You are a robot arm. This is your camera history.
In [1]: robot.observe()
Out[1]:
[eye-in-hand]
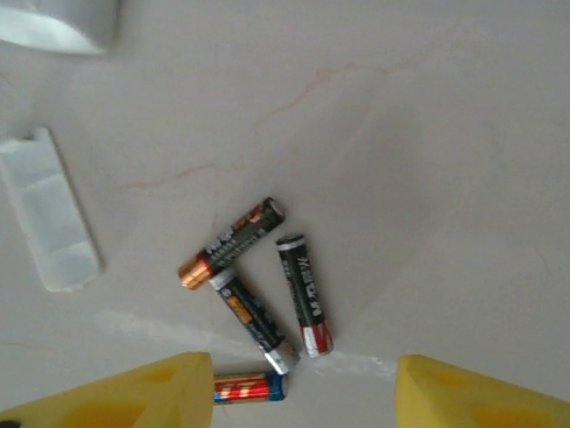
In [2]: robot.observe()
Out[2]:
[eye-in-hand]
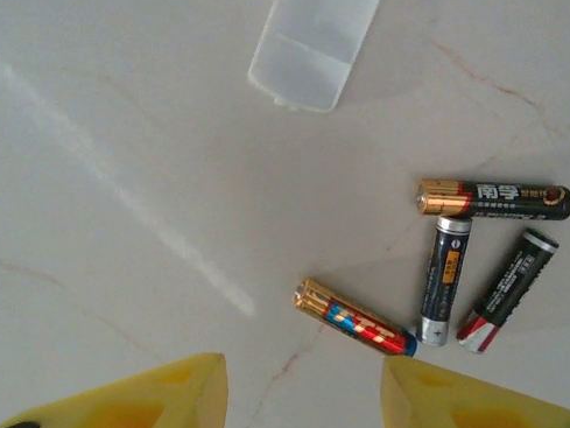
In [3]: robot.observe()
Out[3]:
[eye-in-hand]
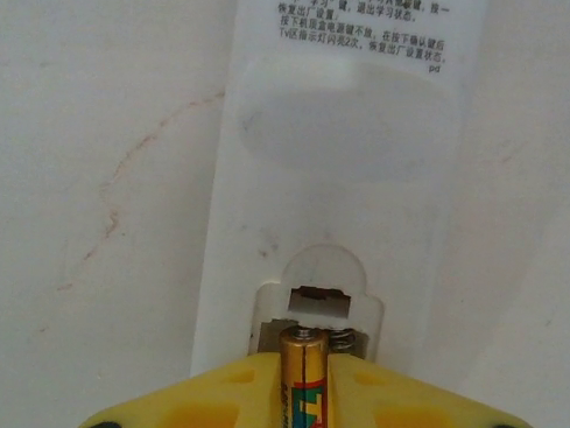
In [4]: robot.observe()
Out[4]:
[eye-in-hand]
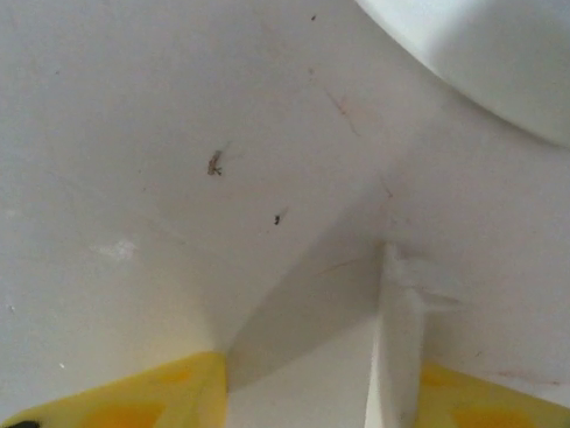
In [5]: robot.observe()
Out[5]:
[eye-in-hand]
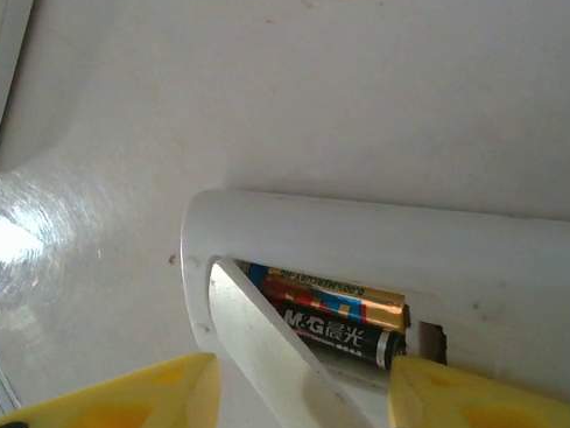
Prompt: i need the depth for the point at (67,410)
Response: 7 centimeters

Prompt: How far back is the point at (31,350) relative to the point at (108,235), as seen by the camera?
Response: 9 centimeters

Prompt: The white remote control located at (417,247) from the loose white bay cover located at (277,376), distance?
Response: 4 centimeters

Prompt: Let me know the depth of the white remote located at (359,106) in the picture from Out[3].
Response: 9 centimeters

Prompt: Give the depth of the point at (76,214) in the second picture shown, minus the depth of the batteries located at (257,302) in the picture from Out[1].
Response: -3 centimeters

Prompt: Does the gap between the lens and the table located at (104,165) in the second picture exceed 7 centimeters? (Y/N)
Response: Y

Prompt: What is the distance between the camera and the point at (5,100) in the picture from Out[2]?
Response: 13 centimeters

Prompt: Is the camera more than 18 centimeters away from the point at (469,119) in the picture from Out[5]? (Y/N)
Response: N

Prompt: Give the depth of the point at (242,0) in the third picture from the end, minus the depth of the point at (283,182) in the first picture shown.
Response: -7 centimeters

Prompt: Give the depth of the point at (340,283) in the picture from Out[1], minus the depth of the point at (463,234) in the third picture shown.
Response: 5 centimeters

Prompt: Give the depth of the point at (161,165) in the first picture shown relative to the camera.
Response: 17 centimeters

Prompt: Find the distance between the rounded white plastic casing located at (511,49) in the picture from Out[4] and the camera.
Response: 6 centimeters

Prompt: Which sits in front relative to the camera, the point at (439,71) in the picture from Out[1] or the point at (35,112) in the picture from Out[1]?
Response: The point at (439,71) in the picture from Out[1]

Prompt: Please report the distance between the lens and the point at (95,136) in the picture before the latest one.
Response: 8 centimeters

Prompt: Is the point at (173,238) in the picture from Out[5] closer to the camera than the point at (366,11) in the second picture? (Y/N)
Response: N

